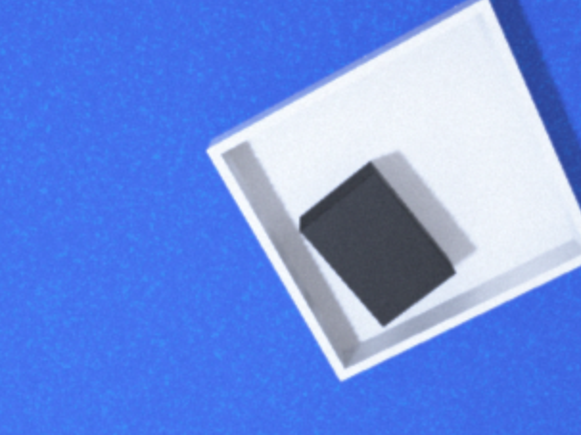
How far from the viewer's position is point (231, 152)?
0.973 ft

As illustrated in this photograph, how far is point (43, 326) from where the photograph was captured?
31.8cm

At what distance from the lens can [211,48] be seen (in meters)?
0.29

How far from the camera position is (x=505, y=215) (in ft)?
0.99

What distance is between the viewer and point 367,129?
0.29 metres

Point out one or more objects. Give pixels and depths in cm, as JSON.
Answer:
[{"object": "tray", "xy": [436, 160], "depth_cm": 29.7}, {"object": "block", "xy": [376, 244], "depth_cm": 28.5}]

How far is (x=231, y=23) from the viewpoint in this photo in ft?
0.94

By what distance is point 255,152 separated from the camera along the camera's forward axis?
11.67 inches

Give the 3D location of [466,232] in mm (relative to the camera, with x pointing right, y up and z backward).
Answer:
(64, -6, -304)

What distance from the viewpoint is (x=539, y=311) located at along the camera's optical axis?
12.40 inches
